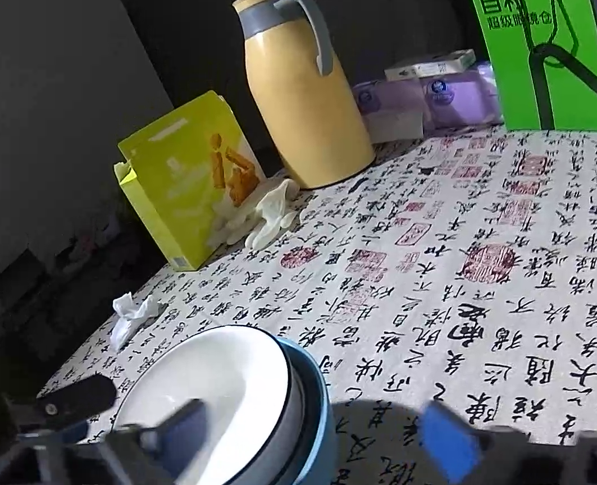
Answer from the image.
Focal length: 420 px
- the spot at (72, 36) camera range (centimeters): 219.4
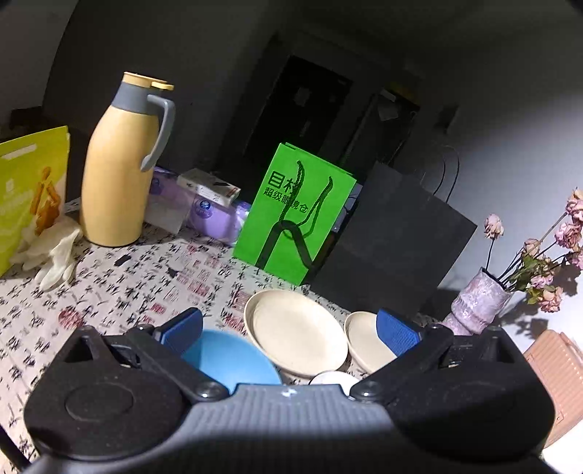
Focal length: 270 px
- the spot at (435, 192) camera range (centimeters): 179.7
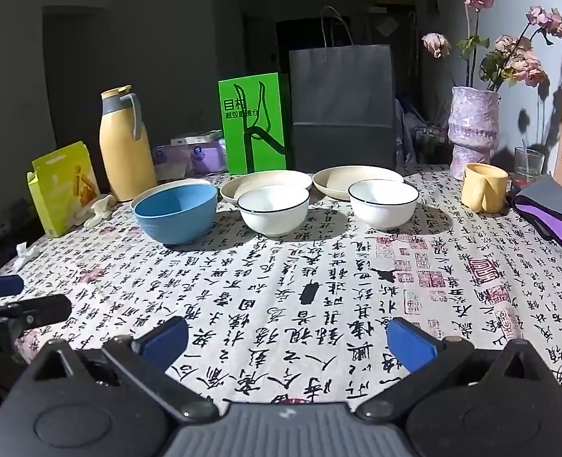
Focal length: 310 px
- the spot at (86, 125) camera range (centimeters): 275.4
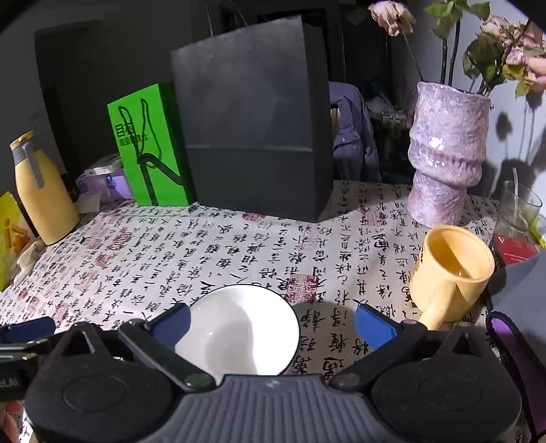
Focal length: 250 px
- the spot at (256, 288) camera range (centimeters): 25.4
